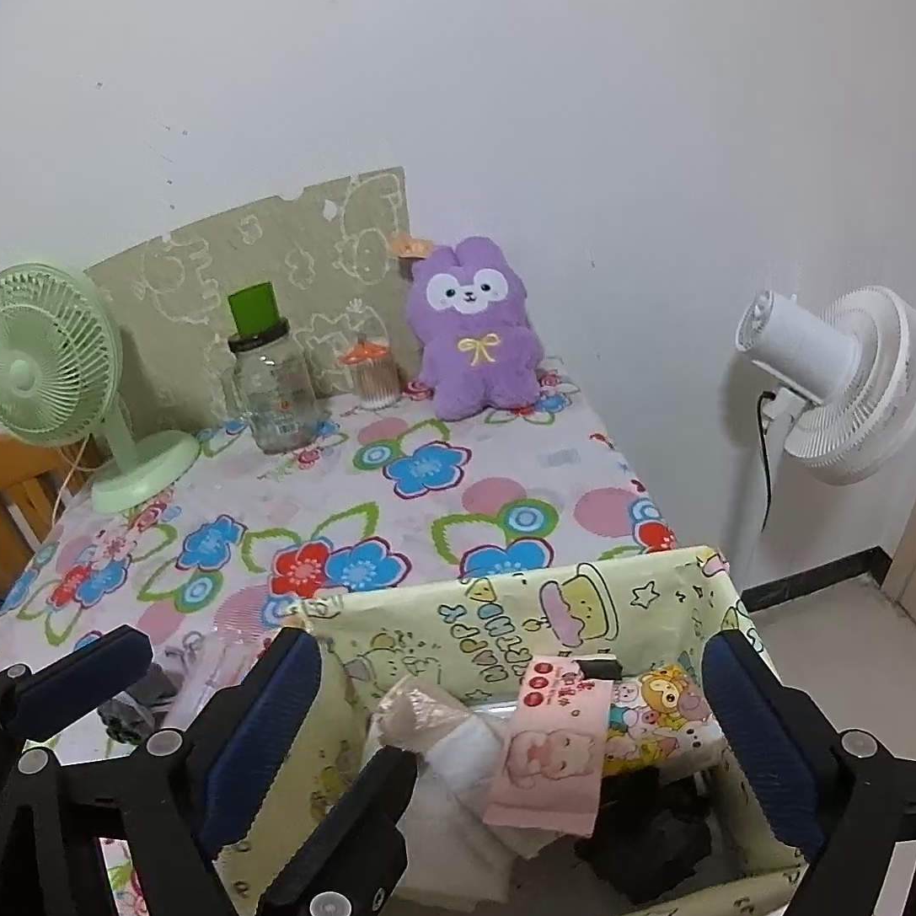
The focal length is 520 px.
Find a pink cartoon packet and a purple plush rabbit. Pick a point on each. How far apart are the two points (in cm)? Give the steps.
Pink cartoon packet: pixel (549, 777), depth ≈ 16.9 cm
Purple plush rabbit: pixel (464, 302), depth ≈ 53.5 cm
Gap in the image plane ≈ 31.7 cm
Depth gap = 53.5 - 16.9 = 36.6 cm
Distance = sqrt(gap in the image plane^2 + depth gap^2) = sqrt(31.7^2 + 36.6^2) = 48.4 cm
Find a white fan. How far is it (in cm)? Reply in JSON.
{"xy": [853, 366], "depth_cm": 54.1}
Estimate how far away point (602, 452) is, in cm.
47.5
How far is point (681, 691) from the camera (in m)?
0.205
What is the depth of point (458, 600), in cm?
21.7
